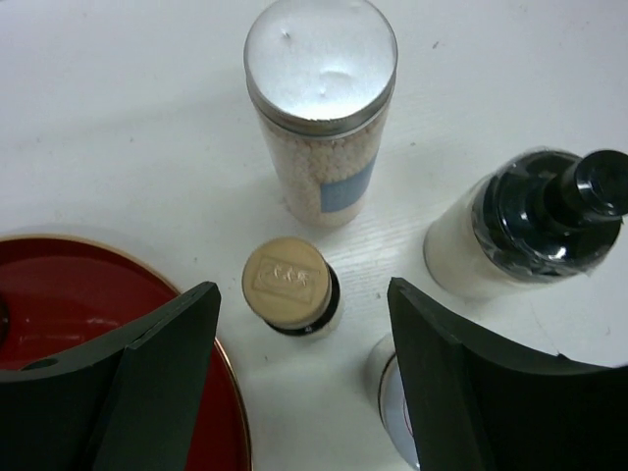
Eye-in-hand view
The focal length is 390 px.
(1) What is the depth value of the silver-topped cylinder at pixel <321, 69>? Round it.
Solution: around 14 cm
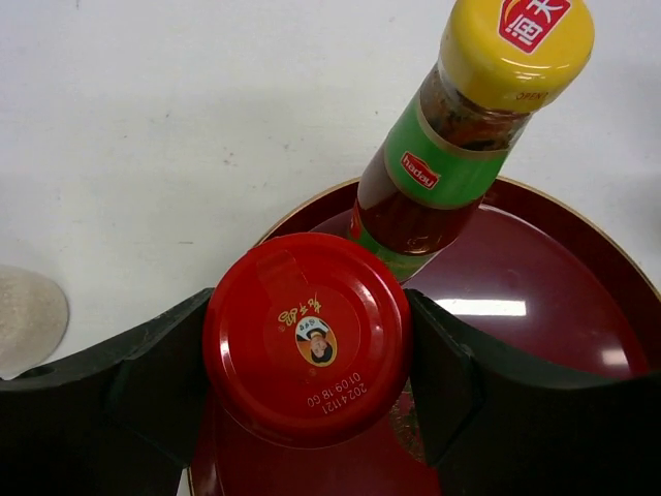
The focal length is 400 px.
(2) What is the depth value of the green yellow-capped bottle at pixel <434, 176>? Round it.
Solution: around 13 cm
